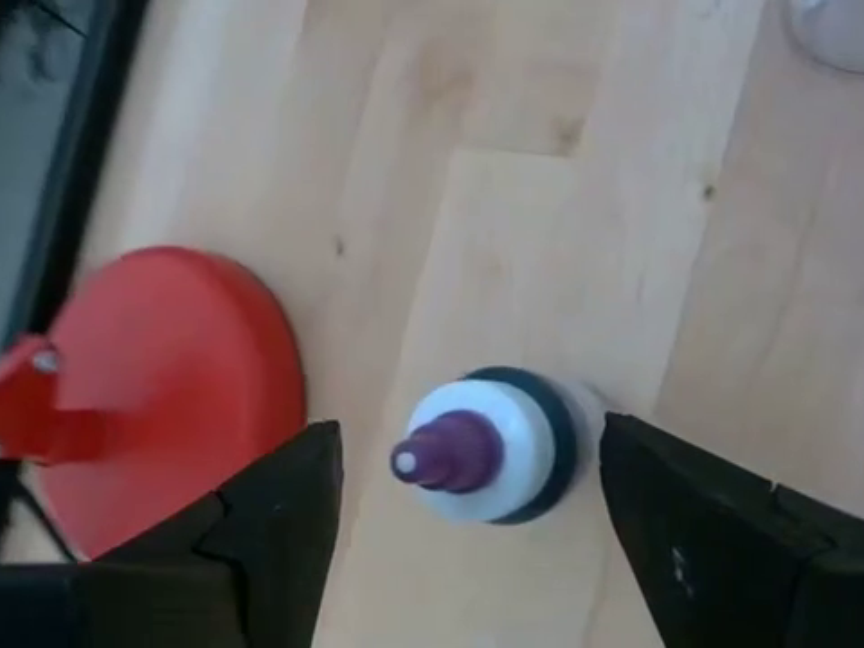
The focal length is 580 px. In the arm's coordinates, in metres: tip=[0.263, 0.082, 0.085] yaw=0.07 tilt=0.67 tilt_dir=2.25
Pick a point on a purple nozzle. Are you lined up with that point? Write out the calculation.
Purple nozzle: at (458, 467)
Where the gripper would land if it went straight down: (509, 432)
Gap right in the image ≈ -0.009 m
Gap up in the image ≈ -0.007 m
Image right, in the arm's axes = (cos(yaw), sin(yaw)) = (cos(0.07), sin(0.07)) = (0.998, 0.070)
Image up, in the arm's axes = (-sin(yaw), cos(yaw)) = (-0.070, 0.998)
Move = gap right × image right + gap up × image up = -0.009 × (0.998, 0.070) + (-0.007) × (-0.070, 0.998) = (-0.008, -0.008) m
New position = tip + move = (0.263, 0.082) + (-0.008, -0.008) = (0.255, 0.074) m
Length of the move = √((-0.008)² + (-0.008)²) = 0.011 m
Lined up (within 0.02 m)? 0.011 < 0.02, so yes
